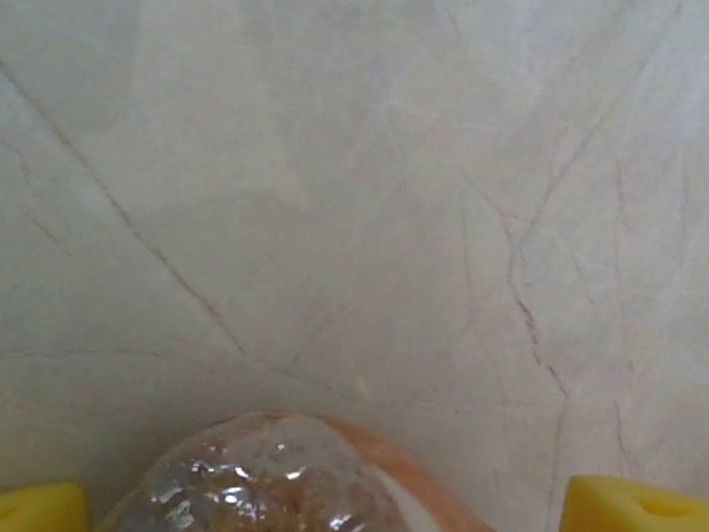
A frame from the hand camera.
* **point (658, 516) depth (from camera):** 8 cm
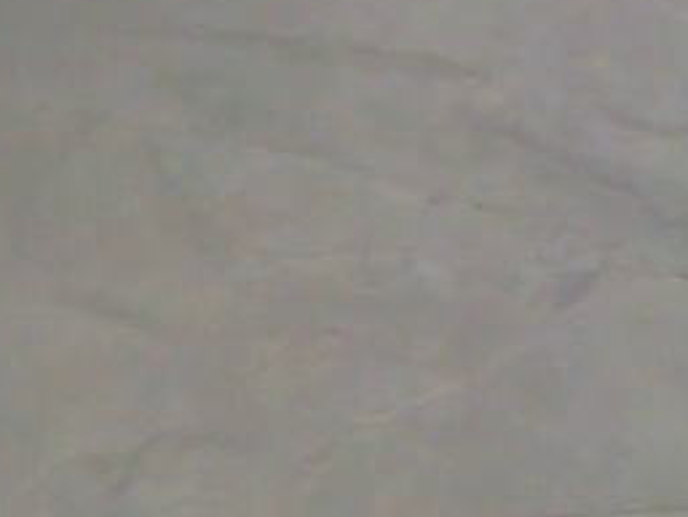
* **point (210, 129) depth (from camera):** 23 cm
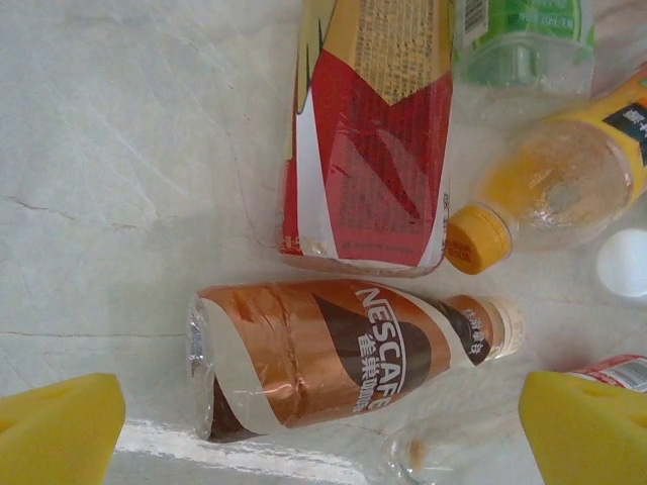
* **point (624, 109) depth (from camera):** 19 cm
